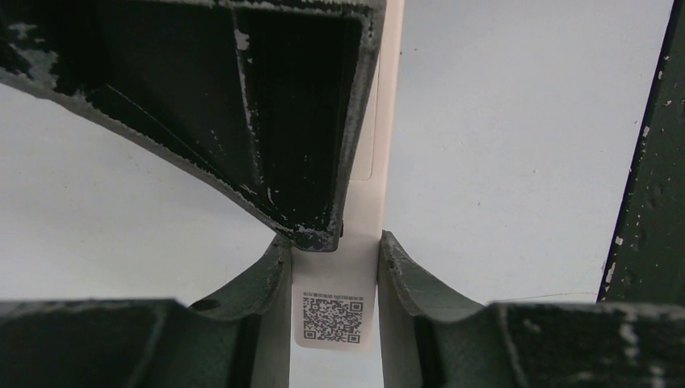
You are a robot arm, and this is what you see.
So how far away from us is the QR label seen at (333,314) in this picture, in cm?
About 14.5 cm from the camera.
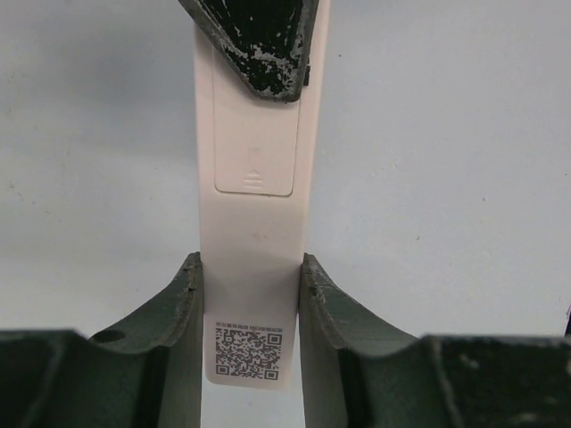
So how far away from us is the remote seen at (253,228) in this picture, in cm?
About 12.3 cm from the camera.
